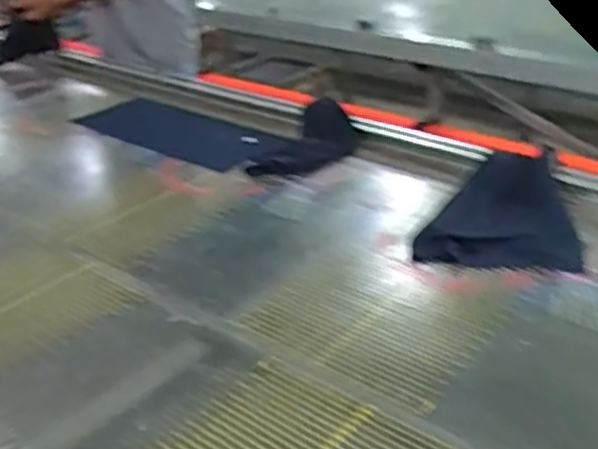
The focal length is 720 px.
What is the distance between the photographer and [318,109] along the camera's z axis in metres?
1.49

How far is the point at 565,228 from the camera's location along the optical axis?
104.2 centimetres

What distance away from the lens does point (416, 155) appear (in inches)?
55.63

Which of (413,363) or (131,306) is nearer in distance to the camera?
(413,363)

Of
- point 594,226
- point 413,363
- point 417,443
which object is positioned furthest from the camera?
point 594,226

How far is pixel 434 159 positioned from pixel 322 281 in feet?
1.33

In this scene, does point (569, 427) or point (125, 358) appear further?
point (125, 358)

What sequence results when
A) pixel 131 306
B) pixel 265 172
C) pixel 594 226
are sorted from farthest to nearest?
pixel 265 172 > pixel 594 226 > pixel 131 306

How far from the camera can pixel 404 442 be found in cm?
74.4

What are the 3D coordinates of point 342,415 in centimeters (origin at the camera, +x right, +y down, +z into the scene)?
(4.7, 20.5, 77.7)

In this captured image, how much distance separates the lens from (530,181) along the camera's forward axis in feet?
3.86

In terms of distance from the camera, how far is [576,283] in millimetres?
998

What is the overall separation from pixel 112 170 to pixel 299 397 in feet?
2.96

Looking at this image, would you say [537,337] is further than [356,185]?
No

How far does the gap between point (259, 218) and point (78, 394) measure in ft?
1.28

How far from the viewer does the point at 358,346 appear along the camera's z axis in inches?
34.55

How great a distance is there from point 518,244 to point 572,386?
0.983 ft

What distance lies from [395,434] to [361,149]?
30.29 inches

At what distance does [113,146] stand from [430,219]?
2.343 feet

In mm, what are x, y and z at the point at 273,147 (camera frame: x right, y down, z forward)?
(-52, -156, 1470)

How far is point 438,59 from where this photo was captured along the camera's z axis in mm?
2167

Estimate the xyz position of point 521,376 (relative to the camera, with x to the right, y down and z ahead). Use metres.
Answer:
(0.252, 0.172, 0.821)

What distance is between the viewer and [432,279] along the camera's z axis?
3.327 ft
